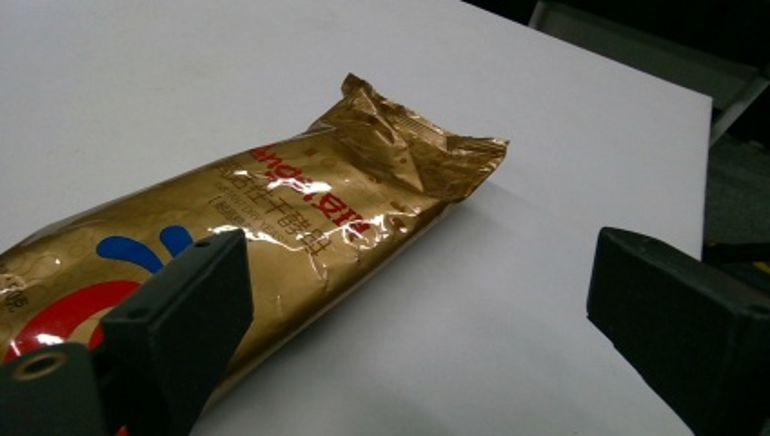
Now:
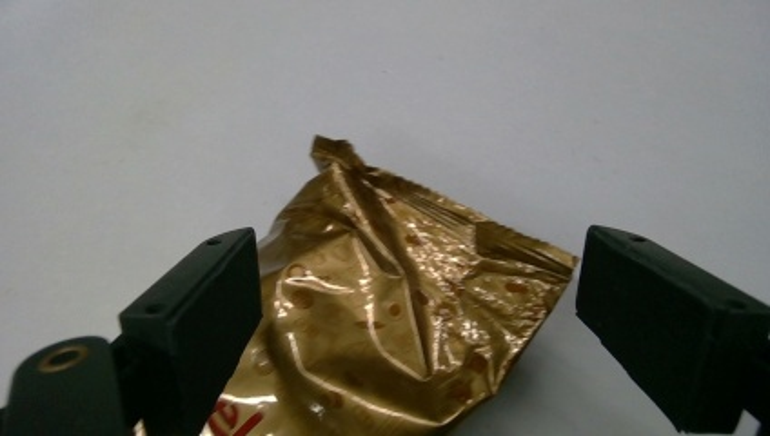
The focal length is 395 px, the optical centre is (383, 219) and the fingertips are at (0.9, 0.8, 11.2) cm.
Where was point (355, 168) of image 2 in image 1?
[374, 95]
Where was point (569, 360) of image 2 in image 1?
[488, 215]
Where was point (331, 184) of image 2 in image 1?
[360, 98]
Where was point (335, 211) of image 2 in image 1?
[362, 115]
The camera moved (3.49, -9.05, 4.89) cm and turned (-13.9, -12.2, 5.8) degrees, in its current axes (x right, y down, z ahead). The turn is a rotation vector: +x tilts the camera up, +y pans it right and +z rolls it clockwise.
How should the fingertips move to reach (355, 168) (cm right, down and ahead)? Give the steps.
Same point in image 1: (374, 95)
Lens distortion: small
Corrected for the turn = (374, 95) rotated by (13.9, 12.2, -5.8) degrees = (444, -27)
Parallax in y = -27 - 168 = -195 px
Pixels from centre = -27 - 219 = -246 px
Depth = (focal length * move down - pixels from centre * move ahead) / parallax = (395 * (-9.05) - (-246) * 4.89) / (-195) = (-3574.75 - (-1202.94)) / (-195) = -2371.81 / (-195) = 12.2 cm
Right of the camera = (x - centre x) * depth / focal length = (355 - 383) * 12.2 / 395 = -0.9 cm
Down from the camera = (y - centre y) * depth / focal length = (168 - 219) * 12.2 / 395 = -1.6 cm
Offset = (right, down, depth) - fingertips = (-0.9, -1.6, 12.2) - (0.9, 0.8, 11.2) = (-1.8, -2.4, 1.0) cm
Between the fingers? no
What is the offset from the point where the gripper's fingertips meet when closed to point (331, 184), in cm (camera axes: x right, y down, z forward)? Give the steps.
Same point in image 1: (360, 98)
Lens distortion: small
Corrected for the turn = (360, 98) rotated by (13.9, 12.2, -5.8) degrees = (428, -20)
Parallax in y = -20 - 184 = -204 px
Pixels from centre = -20 - 219 = -239 px
Depth = (focal length * move down - pixels from centre * move ahead) / parallax = (395 * (-9.05) - (-239) * 4.89) / (-204) = (-3574.75 - (-1168.71)) / (-204) = -2406.04 / (-204) = 11.8 cm
Right of the camera = (x - centre x) * depth / focal length = (331 - 383) * 11.8 / 395 = -1.6 cm
Down from the camera = (y - centre y) * depth / focal length = (184 - 219) * 11.8 / 395 = -1.0 cm
Offset = (right, down, depth) - fingertips = (-1.6, -1.0, 11.8) - (0.9, 0.8, 11.2) = (-2.5, -1.8, 0.6) cm
Between the fingers? maybe
